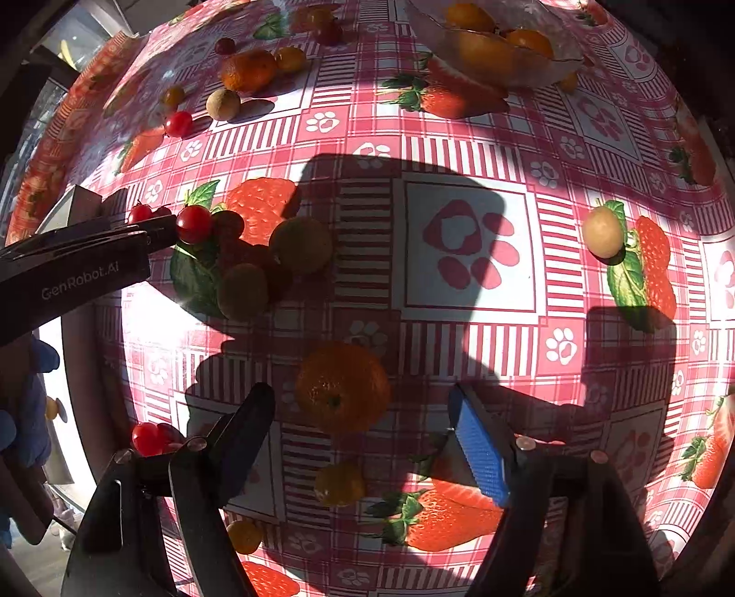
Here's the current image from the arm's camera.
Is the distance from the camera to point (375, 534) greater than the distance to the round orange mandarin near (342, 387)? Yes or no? Yes
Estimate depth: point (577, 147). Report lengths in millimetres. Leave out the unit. 116
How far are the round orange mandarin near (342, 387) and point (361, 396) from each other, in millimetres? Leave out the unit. 7
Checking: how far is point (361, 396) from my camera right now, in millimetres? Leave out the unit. 96
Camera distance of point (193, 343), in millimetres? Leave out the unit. 136
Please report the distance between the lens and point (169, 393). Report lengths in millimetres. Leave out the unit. 136
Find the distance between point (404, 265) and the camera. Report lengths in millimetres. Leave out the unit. 124
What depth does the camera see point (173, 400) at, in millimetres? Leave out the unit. 136
